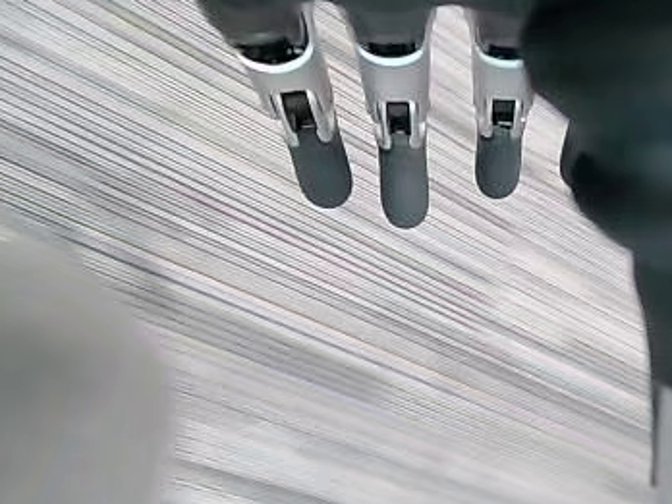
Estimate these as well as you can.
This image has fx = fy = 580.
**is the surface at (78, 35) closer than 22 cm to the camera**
no

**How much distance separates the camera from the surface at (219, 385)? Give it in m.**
around 0.530 m

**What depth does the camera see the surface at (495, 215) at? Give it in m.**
around 0.594 m

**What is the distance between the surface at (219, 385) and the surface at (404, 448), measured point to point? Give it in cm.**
around 18.6 cm

